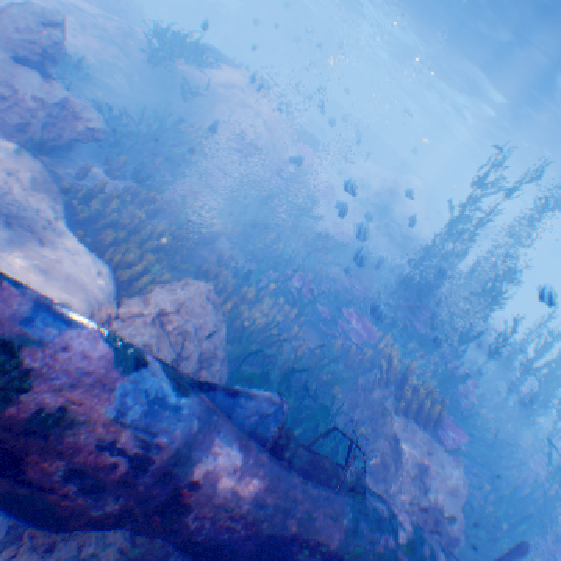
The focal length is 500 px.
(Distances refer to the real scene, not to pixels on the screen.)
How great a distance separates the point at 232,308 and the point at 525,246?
1185cm

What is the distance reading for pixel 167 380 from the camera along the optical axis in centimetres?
427

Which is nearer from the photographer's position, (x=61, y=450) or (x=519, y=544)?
(x=61, y=450)

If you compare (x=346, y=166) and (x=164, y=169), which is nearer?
(x=164, y=169)

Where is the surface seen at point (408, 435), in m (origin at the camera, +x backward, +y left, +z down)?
(-9.52, -2.43, 2.75)

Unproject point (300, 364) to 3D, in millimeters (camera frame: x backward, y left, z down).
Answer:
(-9866, -470, 1489)

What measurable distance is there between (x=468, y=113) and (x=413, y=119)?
28.2 metres

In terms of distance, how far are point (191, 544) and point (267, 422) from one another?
1047 mm

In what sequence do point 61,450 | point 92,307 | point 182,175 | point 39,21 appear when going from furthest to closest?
point 182,175, point 39,21, point 92,307, point 61,450

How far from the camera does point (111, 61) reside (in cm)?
1594

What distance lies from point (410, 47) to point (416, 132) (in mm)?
41226

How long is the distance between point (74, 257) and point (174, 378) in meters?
3.47

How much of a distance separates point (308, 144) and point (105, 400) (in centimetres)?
2504

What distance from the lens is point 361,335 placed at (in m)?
12.1

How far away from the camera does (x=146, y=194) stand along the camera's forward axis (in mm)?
11173

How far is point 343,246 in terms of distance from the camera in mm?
22894

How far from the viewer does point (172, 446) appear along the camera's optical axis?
4.26 metres

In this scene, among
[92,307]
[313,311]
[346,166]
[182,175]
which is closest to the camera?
[92,307]

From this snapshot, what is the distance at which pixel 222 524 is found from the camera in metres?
4.65

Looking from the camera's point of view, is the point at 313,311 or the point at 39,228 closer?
the point at 39,228

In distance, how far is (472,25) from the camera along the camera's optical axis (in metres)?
21.9

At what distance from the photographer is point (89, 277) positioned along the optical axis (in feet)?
23.0

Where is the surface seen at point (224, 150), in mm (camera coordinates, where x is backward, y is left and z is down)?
(-17731, 1902, -4715)
